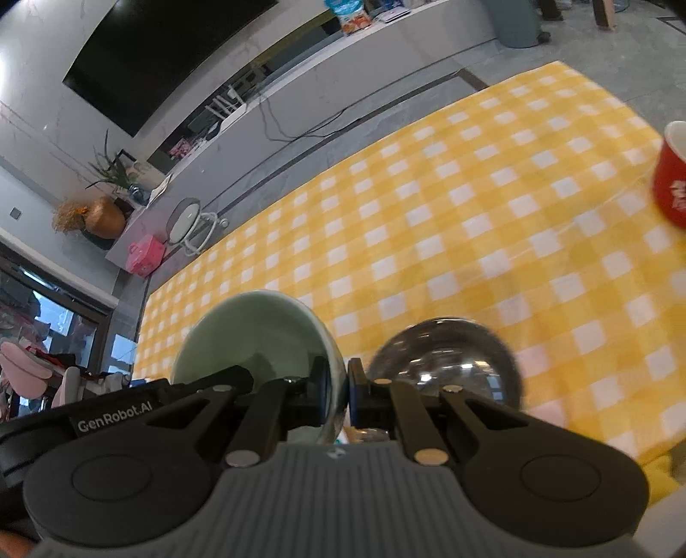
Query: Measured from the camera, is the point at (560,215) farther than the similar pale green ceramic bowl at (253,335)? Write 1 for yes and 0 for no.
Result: 1
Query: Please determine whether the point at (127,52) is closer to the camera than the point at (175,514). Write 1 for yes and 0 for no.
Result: 0
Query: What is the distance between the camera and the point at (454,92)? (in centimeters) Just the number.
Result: 109.7
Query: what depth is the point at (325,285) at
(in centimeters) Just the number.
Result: 43.9
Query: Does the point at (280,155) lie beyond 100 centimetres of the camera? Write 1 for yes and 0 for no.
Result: 1
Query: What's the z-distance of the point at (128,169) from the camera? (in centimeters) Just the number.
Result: 171.0
